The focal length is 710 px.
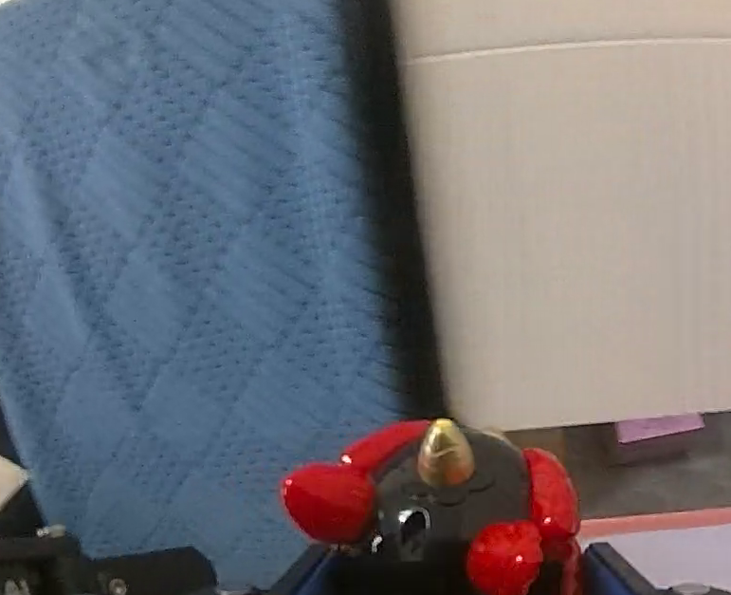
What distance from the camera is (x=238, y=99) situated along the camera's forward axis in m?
0.393

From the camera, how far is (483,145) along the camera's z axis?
1.183 feet

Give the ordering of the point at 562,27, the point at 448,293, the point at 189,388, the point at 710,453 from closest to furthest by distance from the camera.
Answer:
1. the point at 562,27
2. the point at 448,293
3. the point at 189,388
4. the point at 710,453

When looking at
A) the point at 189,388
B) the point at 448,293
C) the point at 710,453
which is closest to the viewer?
the point at 448,293

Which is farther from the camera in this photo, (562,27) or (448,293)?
(448,293)

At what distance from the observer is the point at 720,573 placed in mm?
403

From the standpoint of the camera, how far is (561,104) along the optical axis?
1.129ft

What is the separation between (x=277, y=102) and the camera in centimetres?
38.8

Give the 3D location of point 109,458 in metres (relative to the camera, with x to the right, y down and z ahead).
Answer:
(-0.205, 0.120, 0.518)

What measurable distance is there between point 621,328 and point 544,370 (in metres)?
0.052

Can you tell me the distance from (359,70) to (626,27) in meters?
0.140

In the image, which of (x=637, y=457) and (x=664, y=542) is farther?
(x=637, y=457)

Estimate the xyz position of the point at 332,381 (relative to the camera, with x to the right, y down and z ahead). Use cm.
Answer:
(-2.1, 5.2, 43.7)

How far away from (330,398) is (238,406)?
70mm

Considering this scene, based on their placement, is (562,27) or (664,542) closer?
(562,27)

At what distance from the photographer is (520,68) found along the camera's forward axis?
0.342m

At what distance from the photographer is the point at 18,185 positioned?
1.492 feet

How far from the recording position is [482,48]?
1.124ft

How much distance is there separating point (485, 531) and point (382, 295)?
302 millimetres

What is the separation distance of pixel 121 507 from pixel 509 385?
1.094 ft

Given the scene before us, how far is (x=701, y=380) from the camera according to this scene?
1.271 feet

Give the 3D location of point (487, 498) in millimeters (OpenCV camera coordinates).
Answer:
(20, 33, 111)

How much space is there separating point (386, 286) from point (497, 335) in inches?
2.76
